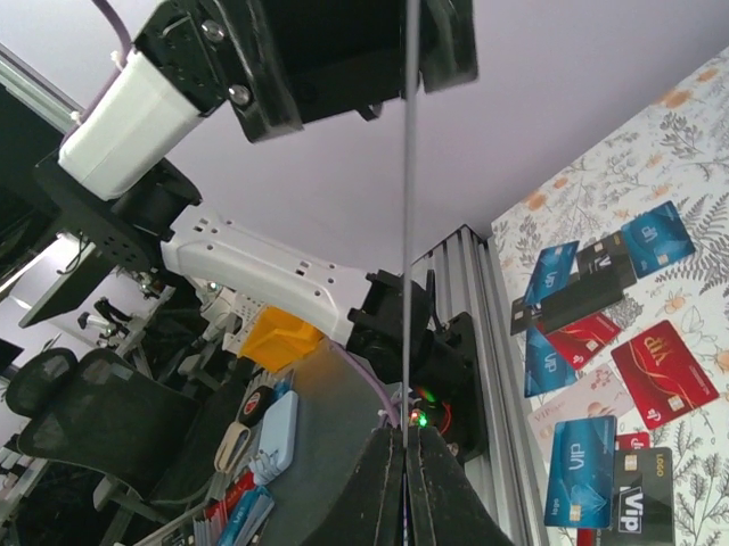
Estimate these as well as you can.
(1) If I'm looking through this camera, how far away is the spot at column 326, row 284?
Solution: That's 46.6 cm.
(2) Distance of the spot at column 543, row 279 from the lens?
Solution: The camera is 53.8 cm from the spot at column 543, row 279.
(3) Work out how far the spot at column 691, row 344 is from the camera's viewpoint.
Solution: About 35.3 cm.
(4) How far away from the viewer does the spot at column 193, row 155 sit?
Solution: Approximately 74.2 cm.
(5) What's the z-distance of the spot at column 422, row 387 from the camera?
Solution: Close to 48.7 cm.
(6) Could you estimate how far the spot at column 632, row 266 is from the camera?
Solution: 44.9 cm from the camera.
